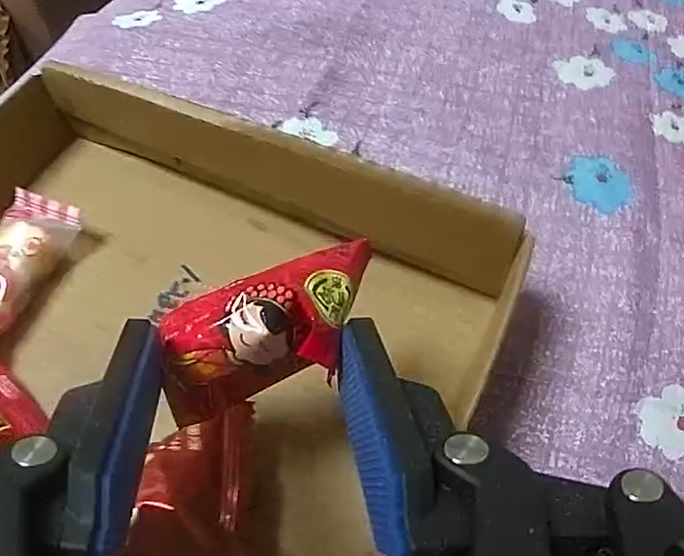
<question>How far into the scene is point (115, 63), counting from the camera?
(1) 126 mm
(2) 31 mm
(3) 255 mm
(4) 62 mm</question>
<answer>(3) 255 mm</answer>
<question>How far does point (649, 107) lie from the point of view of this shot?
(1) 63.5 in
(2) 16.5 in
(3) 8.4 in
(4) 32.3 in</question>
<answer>(3) 8.4 in</answer>
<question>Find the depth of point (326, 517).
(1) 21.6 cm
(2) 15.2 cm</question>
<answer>(2) 15.2 cm</answer>
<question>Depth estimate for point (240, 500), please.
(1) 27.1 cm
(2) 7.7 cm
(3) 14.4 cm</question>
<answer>(3) 14.4 cm</answer>
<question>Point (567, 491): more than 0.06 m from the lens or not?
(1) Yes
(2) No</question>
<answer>(1) Yes</answer>
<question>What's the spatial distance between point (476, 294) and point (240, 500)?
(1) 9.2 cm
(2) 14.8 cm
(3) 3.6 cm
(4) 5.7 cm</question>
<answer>(1) 9.2 cm</answer>
